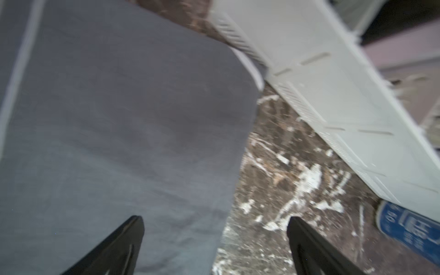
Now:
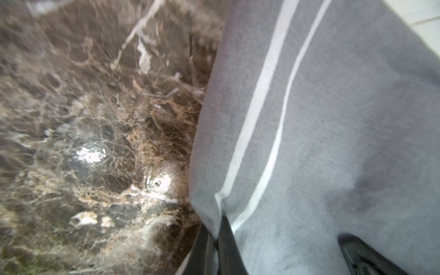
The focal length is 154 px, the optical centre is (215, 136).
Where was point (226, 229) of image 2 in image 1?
on the gripper
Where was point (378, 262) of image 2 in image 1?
out of view
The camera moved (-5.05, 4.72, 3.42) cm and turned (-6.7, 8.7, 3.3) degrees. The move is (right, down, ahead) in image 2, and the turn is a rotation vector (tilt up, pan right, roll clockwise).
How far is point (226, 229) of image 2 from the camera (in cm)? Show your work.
Same point in image 1: it moves with the camera, so can't triangulate
Depth by eye ≈ 8.1 cm
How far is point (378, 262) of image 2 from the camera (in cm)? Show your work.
Same point in image 1: out of view, so can't triangulate
Depth by eye ≈ 10.3 cm
